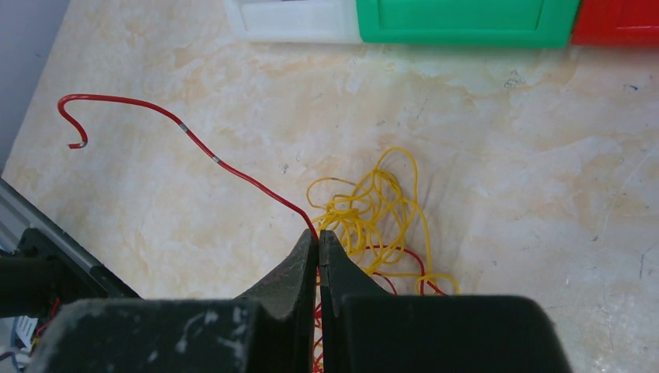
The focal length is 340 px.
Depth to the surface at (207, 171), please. 31.6 centimeters
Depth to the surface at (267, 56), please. 30.8 centimeters
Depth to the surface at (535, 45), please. 18.3 centimeters
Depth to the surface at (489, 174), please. 20.4 centimeters
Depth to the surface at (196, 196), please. 31.6 centimeters
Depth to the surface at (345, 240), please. 23.4 centimeters
